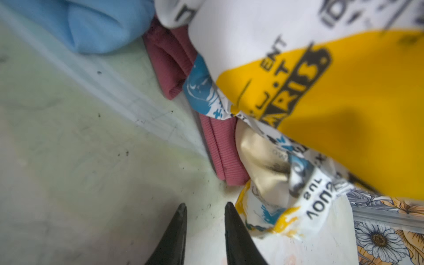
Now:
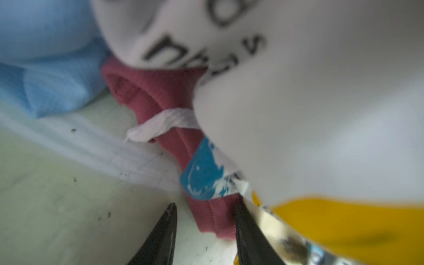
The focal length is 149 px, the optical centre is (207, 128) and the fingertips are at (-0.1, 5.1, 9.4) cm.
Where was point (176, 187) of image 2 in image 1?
[184, 144]
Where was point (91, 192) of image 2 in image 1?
[112, 129]
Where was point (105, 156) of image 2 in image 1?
[125, 101]
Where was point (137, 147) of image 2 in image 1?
[152, 100]
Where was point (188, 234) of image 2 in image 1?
[194, 187]
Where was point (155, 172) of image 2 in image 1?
[166, 126]
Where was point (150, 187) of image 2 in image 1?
[162, 138]
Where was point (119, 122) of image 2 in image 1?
[137, 75]
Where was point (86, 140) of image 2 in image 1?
[110, 83]
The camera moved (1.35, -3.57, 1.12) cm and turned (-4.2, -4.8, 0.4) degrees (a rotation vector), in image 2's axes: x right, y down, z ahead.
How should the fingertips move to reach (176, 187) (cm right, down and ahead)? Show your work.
In image 1: (184, 144)
Lens distortion: small
Without the rotation = (184, 144) rotated by (4.2, 4.8, -0.4) degrees = (197, 133)
Parallax in y = 133 - 187 = -54 px
Pixels from centre = 133 - 128 = 5 px
Depth = (focal length * move down - pixels from centre * move ahead) / parallax = (149 * (-3.57) - 5 * 1.12) / (-54) = (-531.93 - 5.6) / (-54) = -537.53 / (-54) = 10.0 cm
Right of the camera ~ -2.1 cm
Down from the camera ~ 3.7 cm
From the fingertips = (right, down, depth) - fingertips = (-2.1, 3.7, 10.0) - (-0.1, 5.1, 9.4) = (-2.0, -1.4, 0.6) cm
Between the fingers? maybe
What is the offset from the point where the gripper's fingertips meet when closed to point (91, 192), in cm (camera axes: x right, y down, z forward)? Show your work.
In image 1: (112, 129)
Lens distortion: small
Without the rotation = (112, 129) rotated by (4.2, 4.8, -0.4) degrees = (129, 119)
Parallax in y = 119 - 192 = -73 px
Pixels from centre = 119 - 128 = -9 px
Depth = (focal length * move down - pixels from centre * move ahead) / parallax = (149 * (-3.57) - (-9) * 1.12) / (-73) = (-531.93 - (-10.08)) / (-73) = -521.85 / (-73) = 7.1 cm
Right of the camera ~ -5.6 cm
Down from the camera ~ 2.9 cm
From the fingertips = (right, down, depth) - fingertips = (-5.6, 2.9, 7.1) - (-0.1, 5.1, 9.4) = (-5.5, -2.2, -2.3) cm
Between the fingers? no
